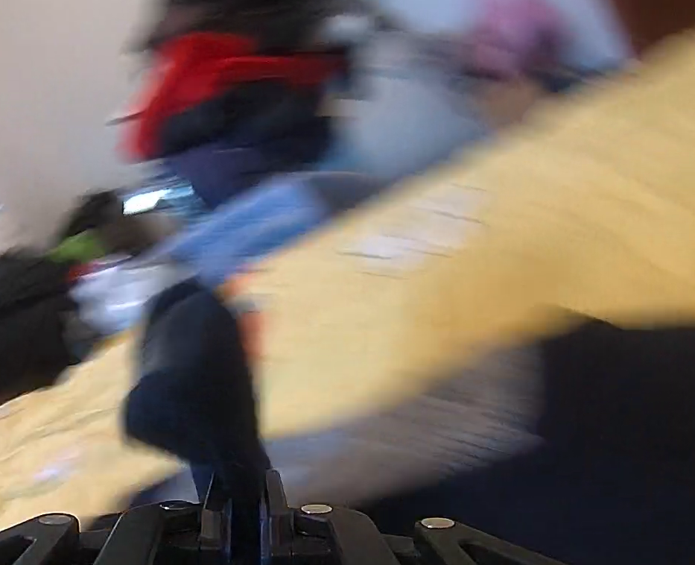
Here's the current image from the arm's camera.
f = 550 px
Point to a yellow bedspread.
Answer: (594, 226)
From this vantage point, how far off is pixel (343, 486) in cm? Roughly is fine. Digits only.
Answer: 24
